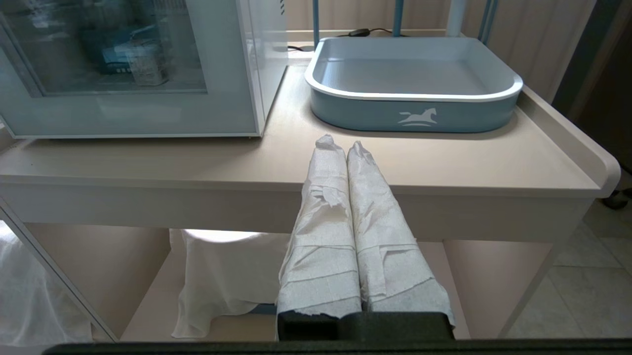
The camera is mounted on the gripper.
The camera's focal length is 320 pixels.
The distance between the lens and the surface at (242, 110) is 45.0 centimeters.
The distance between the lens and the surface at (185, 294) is 74.9 centimeters.
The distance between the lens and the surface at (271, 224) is 46.2 centimeters.
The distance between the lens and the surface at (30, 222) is 51.7 centimeters.
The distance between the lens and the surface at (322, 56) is 68.5 centimeters.
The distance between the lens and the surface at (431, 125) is 48.5 centimeters.
